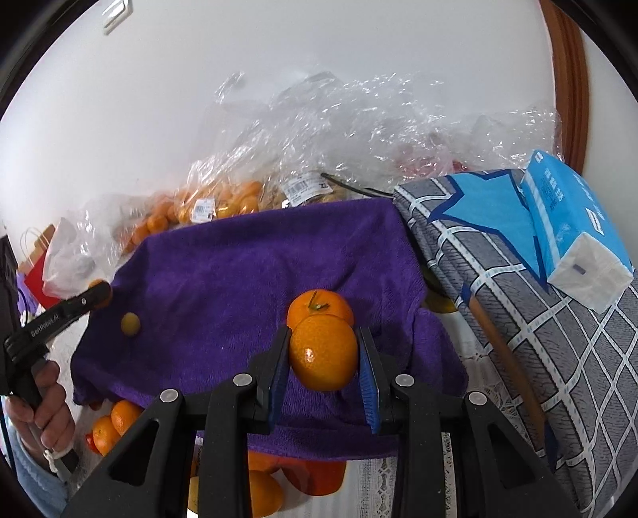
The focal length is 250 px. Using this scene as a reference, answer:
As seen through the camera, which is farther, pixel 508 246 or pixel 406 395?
pixel 508 246

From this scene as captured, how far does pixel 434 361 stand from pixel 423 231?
10.9 centimetres

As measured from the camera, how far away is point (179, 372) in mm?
164

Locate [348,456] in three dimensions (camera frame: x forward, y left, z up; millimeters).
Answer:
(97, -12, -92)

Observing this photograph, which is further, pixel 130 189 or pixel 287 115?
pixel 130 189

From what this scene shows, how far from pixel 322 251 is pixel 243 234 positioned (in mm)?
94

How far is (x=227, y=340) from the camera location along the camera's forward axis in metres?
0.181

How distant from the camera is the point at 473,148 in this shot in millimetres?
273

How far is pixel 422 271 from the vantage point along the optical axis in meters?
0.195

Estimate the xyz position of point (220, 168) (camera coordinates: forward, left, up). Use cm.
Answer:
(34.0, 16.3, 16.2)

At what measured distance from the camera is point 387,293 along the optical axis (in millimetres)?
178

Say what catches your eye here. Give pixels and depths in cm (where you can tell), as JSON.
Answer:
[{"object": "purple towel", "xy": [239, 271], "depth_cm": 23.8}, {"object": "orange", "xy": [323, 353], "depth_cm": 9.7}, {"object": "crumpled clear bags", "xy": [359, 116]}]

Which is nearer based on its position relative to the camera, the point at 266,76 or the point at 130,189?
the point at 266,76

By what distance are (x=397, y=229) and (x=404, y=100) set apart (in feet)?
0.670

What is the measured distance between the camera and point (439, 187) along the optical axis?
197 millimetres

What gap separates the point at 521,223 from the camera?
0.559 feet

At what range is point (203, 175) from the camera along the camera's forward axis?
0.347 meters

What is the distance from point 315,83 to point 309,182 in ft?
0.542
